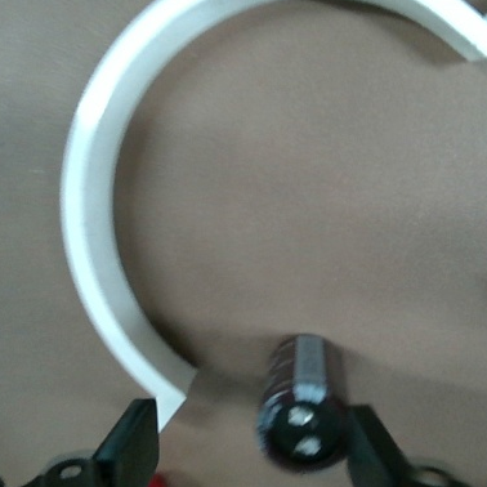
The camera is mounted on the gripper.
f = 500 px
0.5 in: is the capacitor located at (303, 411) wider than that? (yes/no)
Yes.
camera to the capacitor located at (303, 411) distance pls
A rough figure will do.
It's 6 in away.
